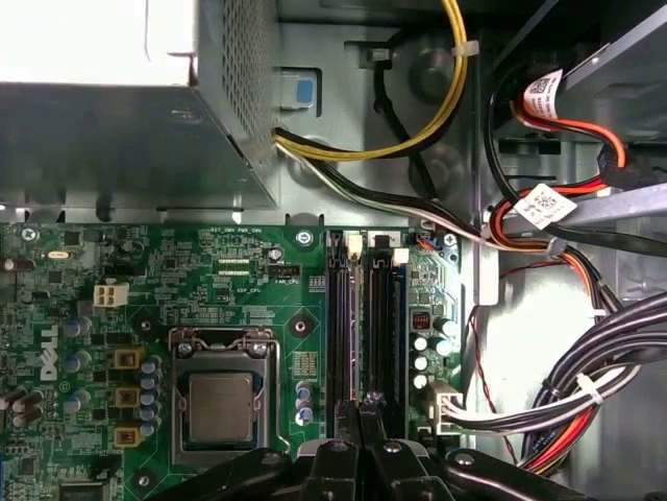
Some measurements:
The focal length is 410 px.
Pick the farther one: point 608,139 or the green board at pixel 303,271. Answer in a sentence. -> Between point 608,139 and the green board at pixel 303,271, the object deeper in the scene is the green board at pixel 303,271.
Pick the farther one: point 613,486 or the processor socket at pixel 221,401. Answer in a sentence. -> Between point 613,486 and the processor socket at pixel 221,401, the object deeper in the scene is point 613,486.
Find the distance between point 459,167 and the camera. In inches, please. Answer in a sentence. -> Point 459,167 has a depth from the camera of 8.6 in.
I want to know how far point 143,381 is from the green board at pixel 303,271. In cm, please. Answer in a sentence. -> As the crow flies, point 143,381 to the green board at pixel 303,271 is 9.1 cm.
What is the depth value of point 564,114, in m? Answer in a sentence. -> The camera is separated from point 564,114 by 0.170 m.
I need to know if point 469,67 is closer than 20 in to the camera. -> Yes
